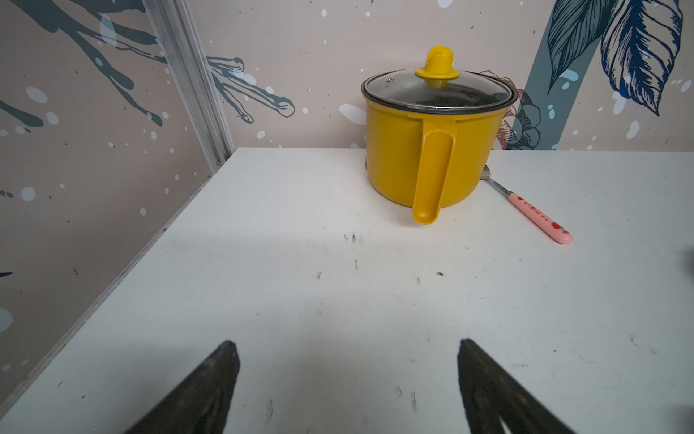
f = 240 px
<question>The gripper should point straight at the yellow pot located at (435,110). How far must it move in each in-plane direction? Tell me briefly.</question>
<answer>The move is 8.4 cm right and 6.4 cm up.</answer>
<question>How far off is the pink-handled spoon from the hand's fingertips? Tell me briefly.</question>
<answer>The fingertips are 29.2 cm from the pink-handled spoon.</answer>
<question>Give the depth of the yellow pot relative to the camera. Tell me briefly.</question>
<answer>22.8 cm from the camera.</answer>
